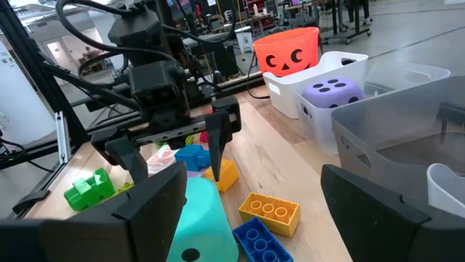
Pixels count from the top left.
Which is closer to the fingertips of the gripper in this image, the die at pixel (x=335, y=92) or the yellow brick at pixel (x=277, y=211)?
yellow brick
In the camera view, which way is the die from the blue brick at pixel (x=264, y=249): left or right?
right
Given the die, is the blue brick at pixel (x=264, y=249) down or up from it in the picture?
down
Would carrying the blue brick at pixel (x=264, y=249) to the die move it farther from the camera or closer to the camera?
farther
